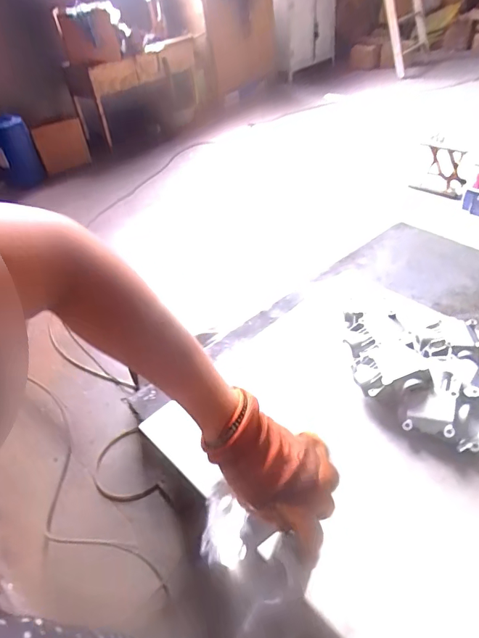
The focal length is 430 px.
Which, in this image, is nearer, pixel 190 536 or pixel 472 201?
pixel 190 536

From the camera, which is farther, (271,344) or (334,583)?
(271,344)

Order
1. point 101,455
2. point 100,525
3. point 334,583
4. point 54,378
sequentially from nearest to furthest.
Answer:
point 334,583, point 100,525, point 101,455, point 54,378

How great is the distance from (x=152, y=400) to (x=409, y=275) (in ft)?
2.938

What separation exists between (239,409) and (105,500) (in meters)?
1.143

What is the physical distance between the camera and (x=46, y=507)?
1.316 metres

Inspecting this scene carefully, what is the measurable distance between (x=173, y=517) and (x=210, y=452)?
973 mm

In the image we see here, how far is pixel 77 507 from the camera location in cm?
131.1

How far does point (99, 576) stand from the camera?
1.170m

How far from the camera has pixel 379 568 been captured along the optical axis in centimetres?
80.2

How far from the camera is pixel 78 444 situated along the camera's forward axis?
1.473 metres

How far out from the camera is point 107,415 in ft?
5.135

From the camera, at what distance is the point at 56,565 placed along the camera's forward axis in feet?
3.938

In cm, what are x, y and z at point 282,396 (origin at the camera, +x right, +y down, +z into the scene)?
(10.9, 19.6, 108.5)

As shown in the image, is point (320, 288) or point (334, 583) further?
point (320, 288)

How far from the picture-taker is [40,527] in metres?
1.260

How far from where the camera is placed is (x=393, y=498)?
869mm

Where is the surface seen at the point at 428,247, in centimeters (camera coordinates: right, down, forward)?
(64.9, -24.5, 148.0)

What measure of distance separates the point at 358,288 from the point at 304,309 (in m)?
0.168

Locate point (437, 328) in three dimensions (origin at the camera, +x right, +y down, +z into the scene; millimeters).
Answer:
(517, 24, 1124)

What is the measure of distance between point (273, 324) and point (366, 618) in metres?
0.704

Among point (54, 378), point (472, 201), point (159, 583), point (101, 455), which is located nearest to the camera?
point (159, 583)

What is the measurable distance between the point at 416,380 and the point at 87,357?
1245mm
